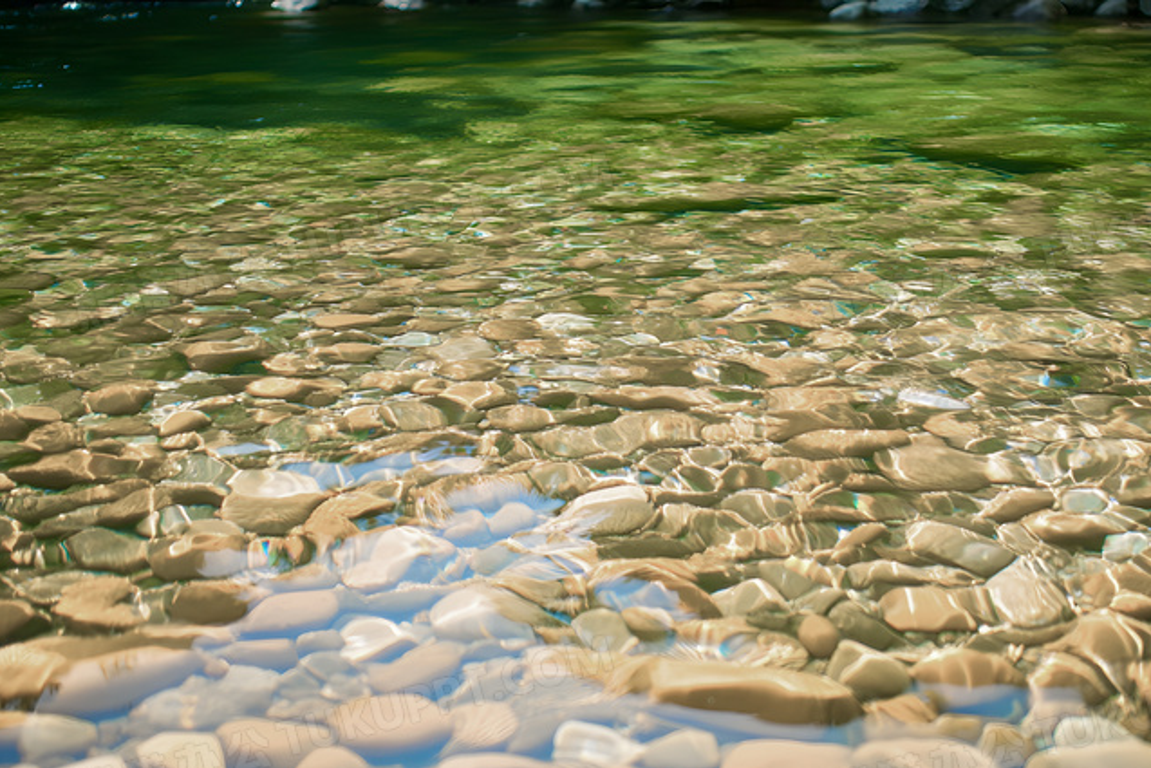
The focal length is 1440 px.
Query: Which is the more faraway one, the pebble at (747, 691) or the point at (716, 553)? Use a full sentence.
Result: As for the pebble at (747, 691) and the point at (716, 553), the farther away is the point at (716, 553).
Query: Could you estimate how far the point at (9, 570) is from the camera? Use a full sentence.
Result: The point at (9, 570) has a depth from the camera of 105.7 centimeters.
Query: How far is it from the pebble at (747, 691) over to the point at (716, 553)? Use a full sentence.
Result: Between the pebble at (747, 691) and the point at (716, 553), the distance is 16.8 centimeters.
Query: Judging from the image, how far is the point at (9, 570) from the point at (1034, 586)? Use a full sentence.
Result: The vector from the point at (9, 570) to the point at (1034, 586) has a length of 74.6 centimeters.
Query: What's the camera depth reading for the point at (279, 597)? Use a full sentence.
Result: The camera is separated from the point at (279, 597) by 102.8 centimeters.
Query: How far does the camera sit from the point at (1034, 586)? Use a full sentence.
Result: The distance between the lens and the point at (1034, 586) is 102.7 centimeters.
